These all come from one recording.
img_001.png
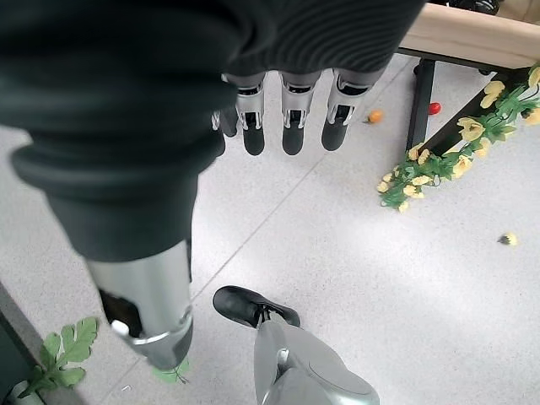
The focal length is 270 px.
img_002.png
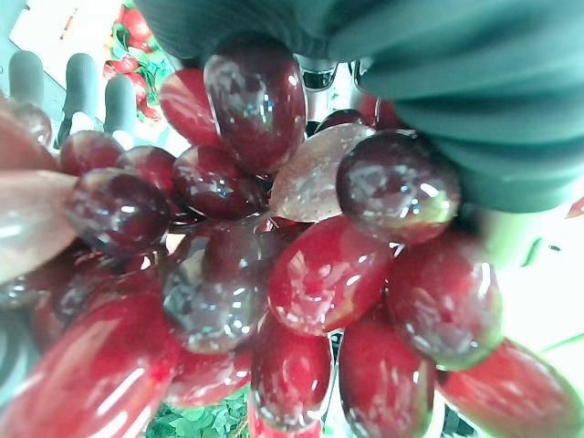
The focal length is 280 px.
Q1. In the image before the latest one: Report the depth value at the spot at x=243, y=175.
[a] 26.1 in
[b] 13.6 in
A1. a

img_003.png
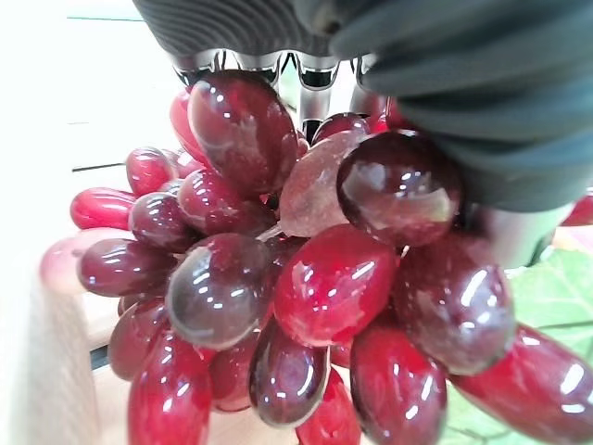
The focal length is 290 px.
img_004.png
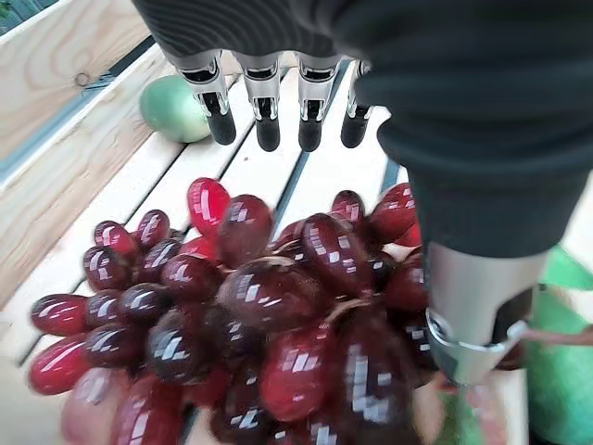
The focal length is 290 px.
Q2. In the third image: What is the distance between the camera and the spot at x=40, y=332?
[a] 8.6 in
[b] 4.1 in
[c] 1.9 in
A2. b

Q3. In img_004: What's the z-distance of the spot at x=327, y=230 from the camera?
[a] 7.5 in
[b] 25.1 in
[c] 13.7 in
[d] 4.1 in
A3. d

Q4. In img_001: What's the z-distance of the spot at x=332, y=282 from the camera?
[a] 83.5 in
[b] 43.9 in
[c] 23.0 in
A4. c

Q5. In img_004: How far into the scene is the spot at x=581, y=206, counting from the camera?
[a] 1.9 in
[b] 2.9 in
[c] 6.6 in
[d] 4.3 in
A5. c

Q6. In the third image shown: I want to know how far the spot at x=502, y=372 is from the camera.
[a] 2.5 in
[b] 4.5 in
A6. a

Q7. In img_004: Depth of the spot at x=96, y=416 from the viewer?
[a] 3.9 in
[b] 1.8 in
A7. a

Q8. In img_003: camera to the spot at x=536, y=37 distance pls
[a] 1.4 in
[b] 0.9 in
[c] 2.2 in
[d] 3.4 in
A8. a

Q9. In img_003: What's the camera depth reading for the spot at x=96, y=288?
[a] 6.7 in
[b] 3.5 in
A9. b

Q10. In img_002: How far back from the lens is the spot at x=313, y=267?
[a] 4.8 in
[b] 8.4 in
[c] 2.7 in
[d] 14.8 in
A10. c

